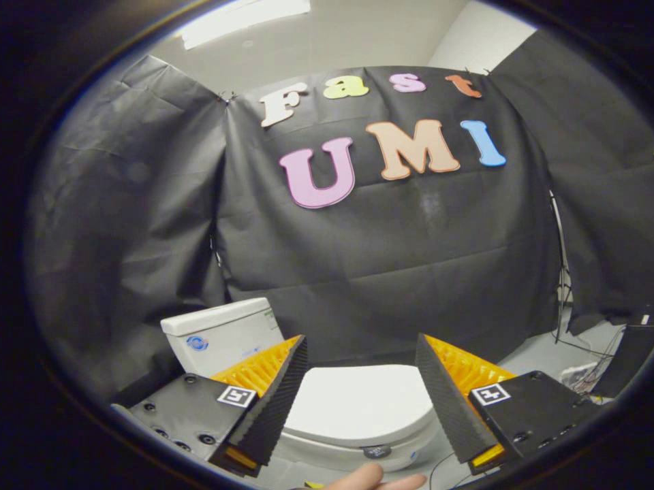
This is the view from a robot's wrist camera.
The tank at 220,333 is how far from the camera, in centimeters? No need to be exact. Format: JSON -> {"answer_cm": 46}
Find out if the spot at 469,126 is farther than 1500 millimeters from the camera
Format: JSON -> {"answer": false}
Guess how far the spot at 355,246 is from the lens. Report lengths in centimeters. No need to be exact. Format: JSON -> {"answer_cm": 78}
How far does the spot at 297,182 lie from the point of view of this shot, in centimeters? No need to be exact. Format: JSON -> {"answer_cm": 85}
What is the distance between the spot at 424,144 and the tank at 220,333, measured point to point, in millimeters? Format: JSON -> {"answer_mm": 992}
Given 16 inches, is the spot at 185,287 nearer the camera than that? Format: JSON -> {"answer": false}
